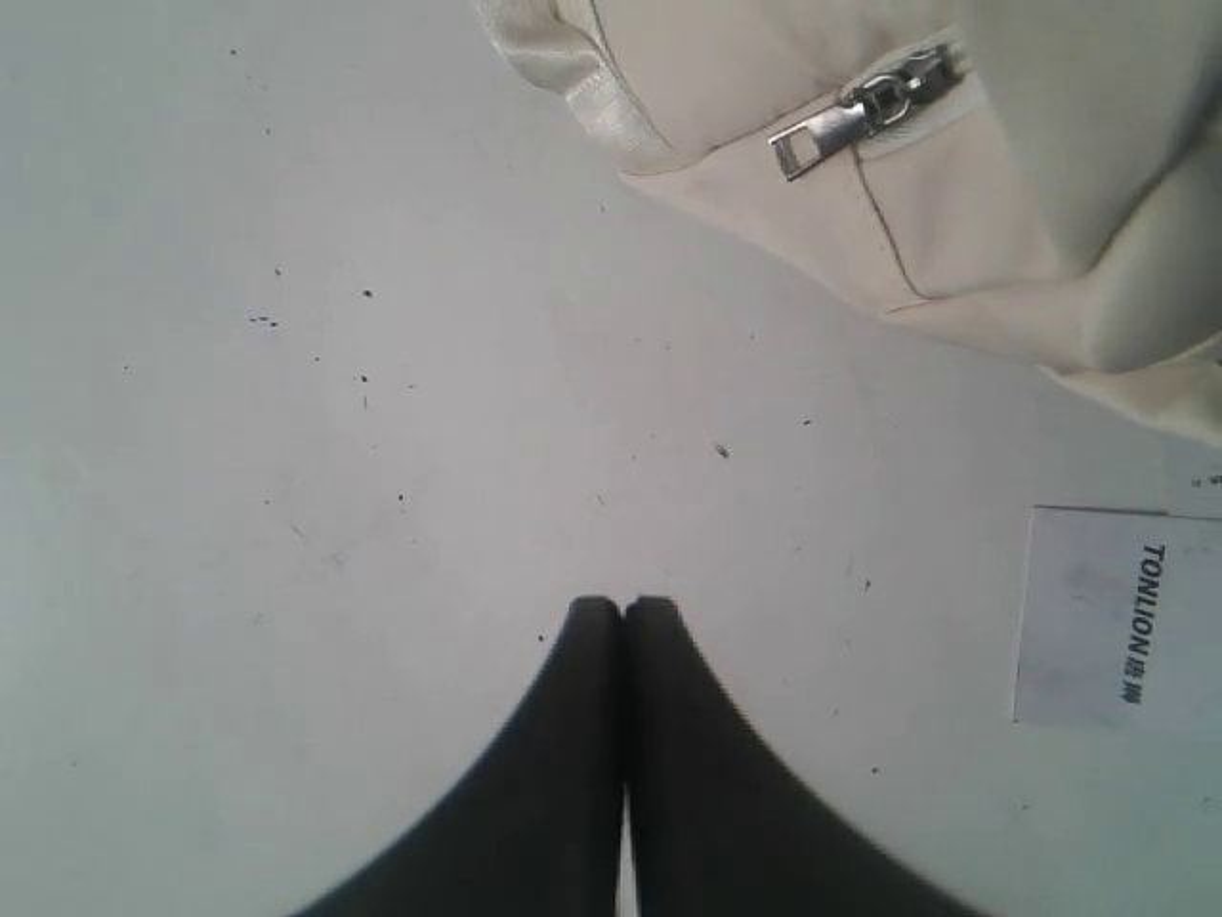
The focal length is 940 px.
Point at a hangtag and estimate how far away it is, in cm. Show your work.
Location: (1117, 616)
Endpoints: (1115, 727), (1128, 510)
Size in pixels = √((1128 - 1115)² + (727 - 510)²) = 217 px
True size ≈ 6.8 cm
Depth = focal length × true size / size in pixels = 940 × 6.8 / 217 = 29.5 cm
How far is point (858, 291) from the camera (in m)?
0.217
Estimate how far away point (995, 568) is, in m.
0.284
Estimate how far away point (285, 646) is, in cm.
31.9
